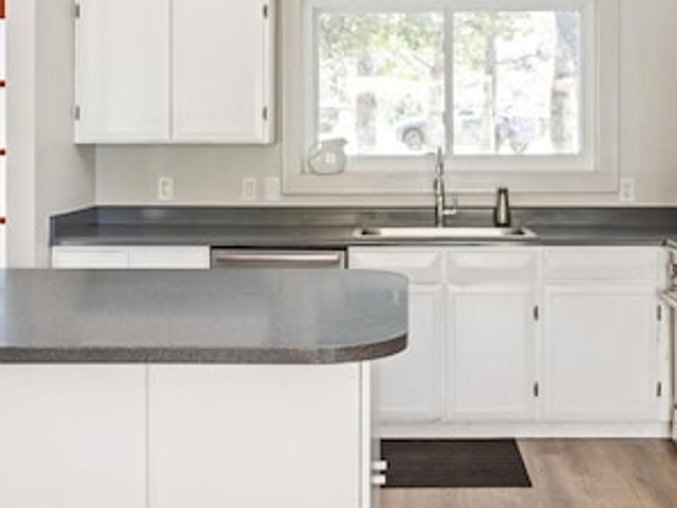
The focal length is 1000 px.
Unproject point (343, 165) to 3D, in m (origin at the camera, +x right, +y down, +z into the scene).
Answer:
(0.02, -0.41, 4.60)

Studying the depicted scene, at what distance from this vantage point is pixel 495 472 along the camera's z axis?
149 inches

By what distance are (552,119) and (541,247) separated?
0.90 meters

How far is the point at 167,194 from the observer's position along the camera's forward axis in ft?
15.5

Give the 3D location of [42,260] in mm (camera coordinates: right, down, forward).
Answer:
(-1178, 22, 4075)

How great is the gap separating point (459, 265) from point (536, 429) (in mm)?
764

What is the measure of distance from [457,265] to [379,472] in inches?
74.4

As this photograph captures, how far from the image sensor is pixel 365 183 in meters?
4.65

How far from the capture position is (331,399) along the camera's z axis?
192 cm

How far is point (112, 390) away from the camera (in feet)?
6.39

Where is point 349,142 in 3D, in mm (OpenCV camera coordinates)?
(56, -532, 4721)

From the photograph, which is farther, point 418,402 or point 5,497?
point 418,402

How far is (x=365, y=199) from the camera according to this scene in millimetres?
4659

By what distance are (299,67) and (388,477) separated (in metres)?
1.93

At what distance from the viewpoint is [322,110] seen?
4.73 metres

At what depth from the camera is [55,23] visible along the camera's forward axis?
4.14m

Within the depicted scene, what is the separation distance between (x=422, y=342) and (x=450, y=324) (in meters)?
0.13

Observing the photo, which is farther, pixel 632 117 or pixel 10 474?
pixel 632 117

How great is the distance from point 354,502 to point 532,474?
196cm

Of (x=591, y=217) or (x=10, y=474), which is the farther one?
(x=591, y=217)

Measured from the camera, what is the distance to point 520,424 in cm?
415
